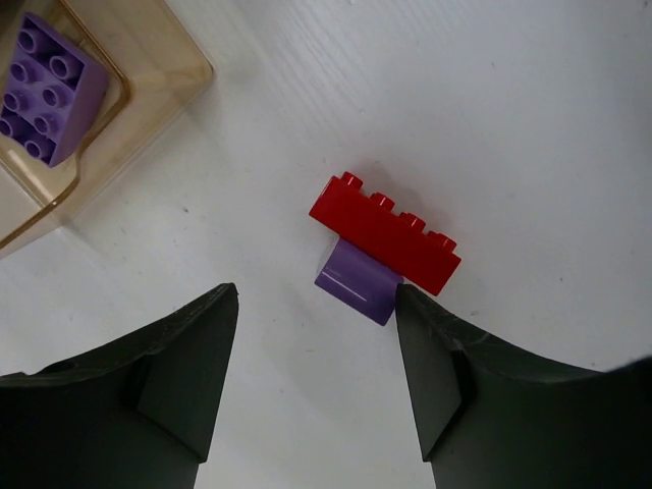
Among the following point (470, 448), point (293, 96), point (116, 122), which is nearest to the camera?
point (470, 448)

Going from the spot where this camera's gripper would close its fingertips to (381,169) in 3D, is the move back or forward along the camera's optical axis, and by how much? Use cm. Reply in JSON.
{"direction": "forward", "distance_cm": 3.2}

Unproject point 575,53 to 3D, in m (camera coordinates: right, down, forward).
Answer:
(0.090, -0.072, 0.144)

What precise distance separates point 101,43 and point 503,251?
21.2 centimetres

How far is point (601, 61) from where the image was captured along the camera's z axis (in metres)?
0.143

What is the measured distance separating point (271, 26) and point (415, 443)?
25.3 cm

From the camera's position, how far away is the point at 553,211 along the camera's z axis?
0.171 m

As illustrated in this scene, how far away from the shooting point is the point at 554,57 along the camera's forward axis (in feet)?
0.479

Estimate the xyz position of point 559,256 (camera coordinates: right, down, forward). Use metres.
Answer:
(0.105, 0.003, 0.180)

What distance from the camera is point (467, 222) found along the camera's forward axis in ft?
0.600

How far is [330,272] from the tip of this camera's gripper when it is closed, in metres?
0.016

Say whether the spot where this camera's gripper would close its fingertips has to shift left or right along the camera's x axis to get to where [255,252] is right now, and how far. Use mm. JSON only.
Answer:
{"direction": "left", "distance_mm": 35}

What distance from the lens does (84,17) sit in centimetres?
18.1

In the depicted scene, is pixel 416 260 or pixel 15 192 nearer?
pixel 416 260

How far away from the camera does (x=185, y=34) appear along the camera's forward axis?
174 millimetres

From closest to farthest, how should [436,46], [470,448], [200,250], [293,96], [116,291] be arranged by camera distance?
1. [470,448]
2. [436,46]
3. [293,96]
4. [200,250]
5. [116,291]

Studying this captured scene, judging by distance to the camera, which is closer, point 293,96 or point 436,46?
point 436,46

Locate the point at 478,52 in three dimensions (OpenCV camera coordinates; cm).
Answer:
(5.7, -7.6, 15.1)

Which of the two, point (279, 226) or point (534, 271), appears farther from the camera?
point (279, 226)

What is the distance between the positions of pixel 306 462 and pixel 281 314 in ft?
0.450

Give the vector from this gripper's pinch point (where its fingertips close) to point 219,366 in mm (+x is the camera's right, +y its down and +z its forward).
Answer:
(-30, 22, -18)

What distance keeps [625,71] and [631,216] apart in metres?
0.058

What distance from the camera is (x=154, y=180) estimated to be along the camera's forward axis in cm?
21.4

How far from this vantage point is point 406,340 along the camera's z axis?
132 millimetres

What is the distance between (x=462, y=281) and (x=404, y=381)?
77 mm

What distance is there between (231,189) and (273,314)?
0.256 feet

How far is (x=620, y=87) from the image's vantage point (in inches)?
5.72
